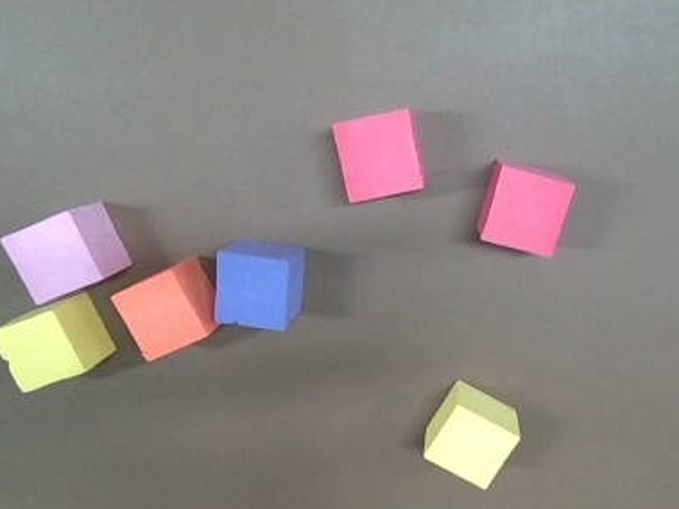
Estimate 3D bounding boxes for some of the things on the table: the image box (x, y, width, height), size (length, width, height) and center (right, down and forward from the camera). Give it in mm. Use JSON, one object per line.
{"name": "pink cube", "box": [0, 203, 131, 102], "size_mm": [71, 59, 58], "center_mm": [-219, -2, 623]}
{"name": "blue cube", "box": [215, 240, 91, 92], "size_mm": [66, 64, 59], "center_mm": [-61, 22, 602]}
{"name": "orange cube", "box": [111, 256, 108, 106], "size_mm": [67, 62, 57], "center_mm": [-137, 44, 619]}
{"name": "yellow cube", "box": [423, 380, 98, 109], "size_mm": [72, 69, 58], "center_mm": [115, 153, 600]}

